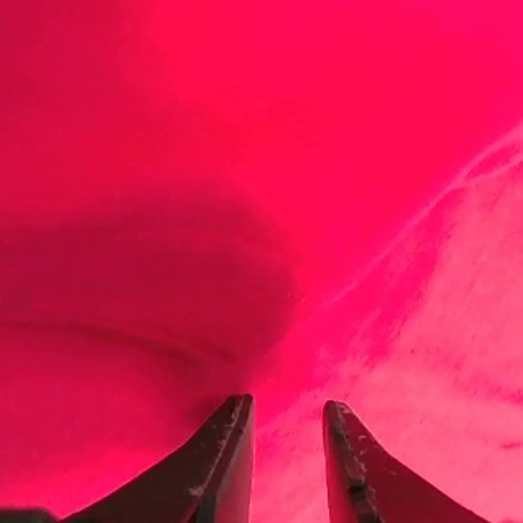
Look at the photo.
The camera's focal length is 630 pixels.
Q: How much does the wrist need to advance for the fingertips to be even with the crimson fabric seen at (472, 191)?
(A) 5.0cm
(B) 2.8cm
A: A
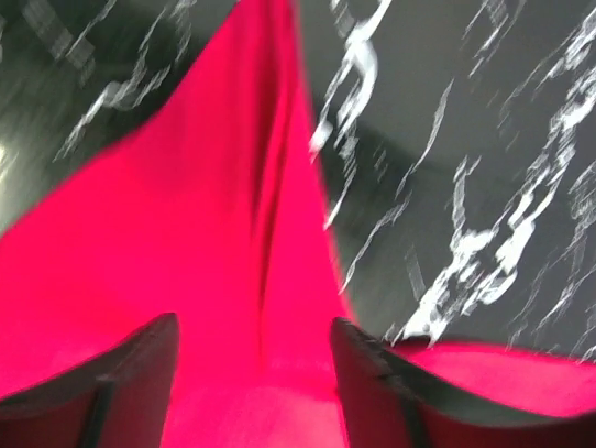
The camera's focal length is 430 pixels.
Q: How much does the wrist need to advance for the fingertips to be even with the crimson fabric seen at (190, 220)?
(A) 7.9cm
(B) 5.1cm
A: B
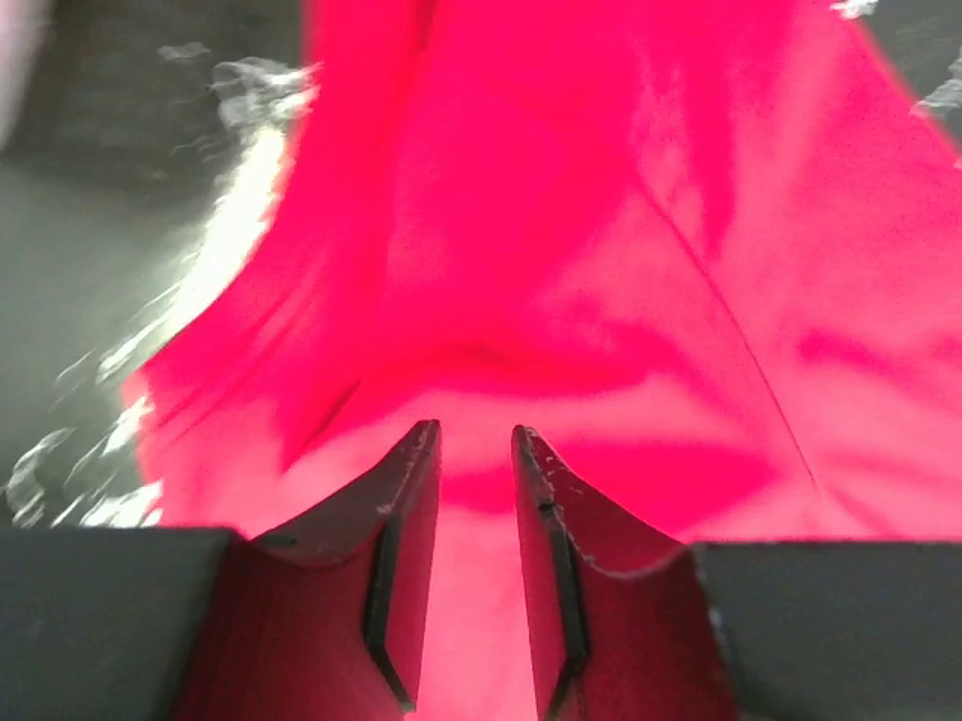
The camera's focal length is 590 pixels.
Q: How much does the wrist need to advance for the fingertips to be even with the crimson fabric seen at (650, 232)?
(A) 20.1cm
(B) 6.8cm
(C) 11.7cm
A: B
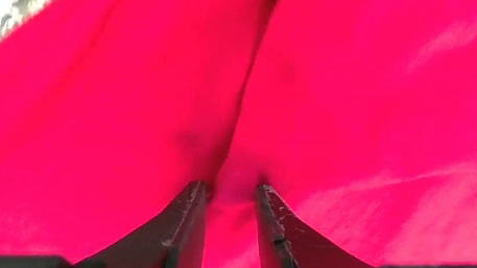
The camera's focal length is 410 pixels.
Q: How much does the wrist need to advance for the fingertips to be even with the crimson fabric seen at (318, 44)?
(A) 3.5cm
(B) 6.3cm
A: A
